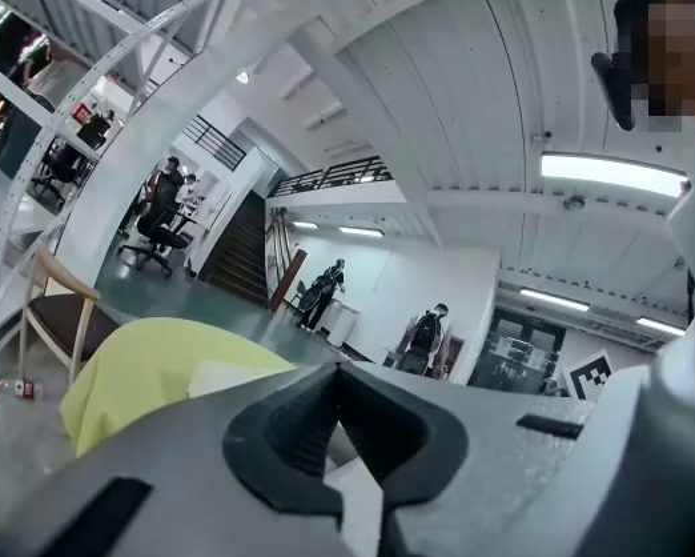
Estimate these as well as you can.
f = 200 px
Prompt: What depth does the camera see the table located at (159, 359) at? Give it in metres. Number only.
Response: 0.31

Prompt: What depth does the camera see pixel (366, 297) at? Give it in metres. Number only.
Response: 3.97

Prompt: What depth does the camera see pixel (219, 219) at? Give it in metres. Number only.
Response: 2.82

Prompt: What depth does the camera see pixel (420, 324) at? Give it in metres. Number only.
Response: 2.48

Prompt: What depth does the camera see pixel (478, 135) at? Give it in metres. Number only.
Response: 1.46

Prompt: What depth does the camera see pixel (389, 169) at? Give it in metres. Number only.
Response: 2.20

